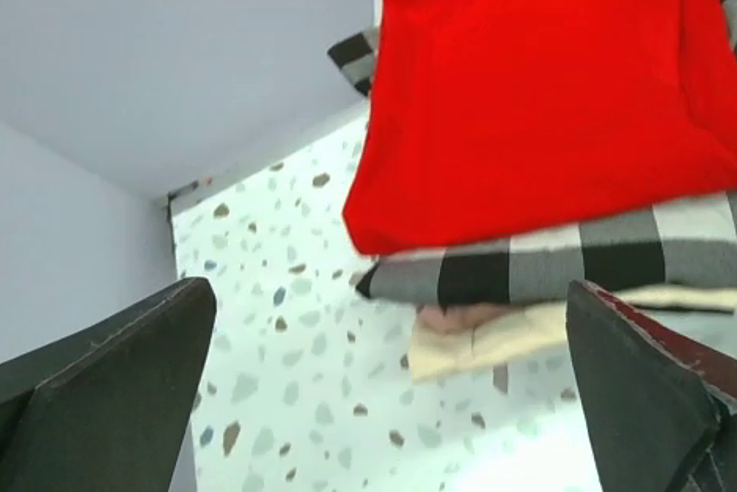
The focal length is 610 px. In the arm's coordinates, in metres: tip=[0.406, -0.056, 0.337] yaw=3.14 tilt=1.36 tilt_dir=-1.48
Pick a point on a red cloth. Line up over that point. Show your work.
Red cloth: at (560, 85)
Where the gripper would land: (590, 435)
Offset right in the picture ≈ 0.026 m, after correcting for the viewing angle (in raw pixels, the point is left of the landing spot)
Offset up in the picture ≈ 0.196 m
Picture right, in the arm's axes = (cos(yaw), sin(yaw)) = (cos(3.14), sin(3.14)) = (-1.000, 0.002)
Picture up, in the arm's axes = (-sin(yaw), cos(yaw)) = (-0.002, -1.000)
Move = offset right × picture right + offset up × picture up = 0.026 × (-1.000, 0.002) + 0.196 × (-0.002, -1.000) = (-0.026, -0.196) m
Target = tip + move = (0.406, -0.056) + (-0.026, -0.196) = (0.380, -0.252) m
Length of the move = √((-0.026)² + (-0.196)²) = 0.198 m
Lined up already (within 0.02 m)? 0.198 ≥ 0.02, so no
